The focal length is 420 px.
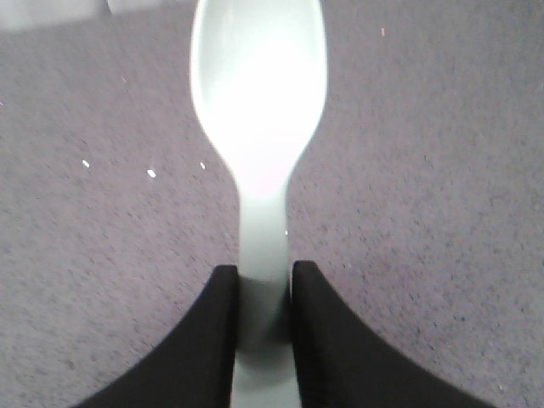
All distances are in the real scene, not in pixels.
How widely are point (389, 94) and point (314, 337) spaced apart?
1.580 ft

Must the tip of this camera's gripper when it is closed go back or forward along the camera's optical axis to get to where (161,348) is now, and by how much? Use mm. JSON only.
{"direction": "back", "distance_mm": 45}

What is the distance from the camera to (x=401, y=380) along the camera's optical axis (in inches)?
2.61

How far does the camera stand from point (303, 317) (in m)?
0.089

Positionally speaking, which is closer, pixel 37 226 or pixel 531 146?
pixel 37 226

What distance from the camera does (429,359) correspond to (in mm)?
371

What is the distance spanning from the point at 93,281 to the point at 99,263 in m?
0.019

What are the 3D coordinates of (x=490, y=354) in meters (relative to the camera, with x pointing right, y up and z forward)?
(0.200, -0.148, 0.373)

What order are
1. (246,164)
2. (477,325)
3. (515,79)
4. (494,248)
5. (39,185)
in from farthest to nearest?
1. (515,79)
2. (39,185)
3. (494,248)
4. (477,325)
5. (246,164)

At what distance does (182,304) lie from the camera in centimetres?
39.4

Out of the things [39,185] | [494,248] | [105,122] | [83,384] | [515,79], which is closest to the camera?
[83,384]

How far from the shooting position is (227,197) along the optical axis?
44.8 cm

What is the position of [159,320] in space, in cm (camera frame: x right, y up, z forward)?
(-9.6, -12.3, 38.7)

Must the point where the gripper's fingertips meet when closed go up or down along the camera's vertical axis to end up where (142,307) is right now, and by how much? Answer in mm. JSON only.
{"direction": "down", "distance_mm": 82}

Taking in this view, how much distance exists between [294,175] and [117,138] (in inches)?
8.19

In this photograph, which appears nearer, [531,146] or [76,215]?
[76,215]

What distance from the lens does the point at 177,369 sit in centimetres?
6.9

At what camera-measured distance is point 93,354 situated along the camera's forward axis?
1.221 feet

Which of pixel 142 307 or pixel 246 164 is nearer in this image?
pixel 246 164

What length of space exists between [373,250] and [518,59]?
0.340m

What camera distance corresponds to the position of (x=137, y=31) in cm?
56.8

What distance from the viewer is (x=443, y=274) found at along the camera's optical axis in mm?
407

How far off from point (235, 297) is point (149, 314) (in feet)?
1.054

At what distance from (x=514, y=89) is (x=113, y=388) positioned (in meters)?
0.585

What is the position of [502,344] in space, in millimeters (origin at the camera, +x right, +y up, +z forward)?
(212, -141, 376)

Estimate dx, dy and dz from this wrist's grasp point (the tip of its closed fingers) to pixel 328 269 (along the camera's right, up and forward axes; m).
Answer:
(0.063, -0.051, 0.289)

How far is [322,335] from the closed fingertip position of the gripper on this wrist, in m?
0.042
